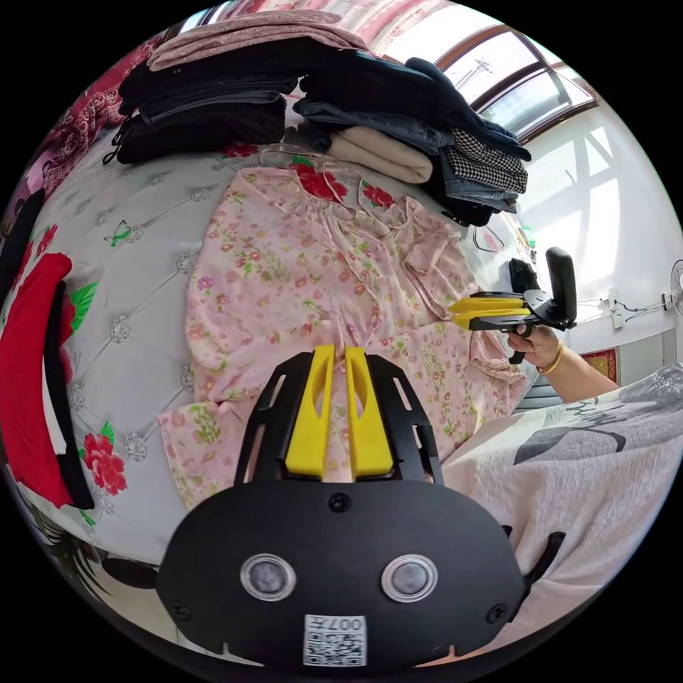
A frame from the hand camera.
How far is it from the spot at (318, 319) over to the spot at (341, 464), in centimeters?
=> 17.3 cm
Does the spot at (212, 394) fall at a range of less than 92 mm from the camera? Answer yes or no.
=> No
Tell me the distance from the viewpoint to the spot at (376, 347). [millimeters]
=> 254 mm
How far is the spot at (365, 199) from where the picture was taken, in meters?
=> 0.337 m
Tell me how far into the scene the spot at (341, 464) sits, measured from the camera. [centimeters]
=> 20.2 cm
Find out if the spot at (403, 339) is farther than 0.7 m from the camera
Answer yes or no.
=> No
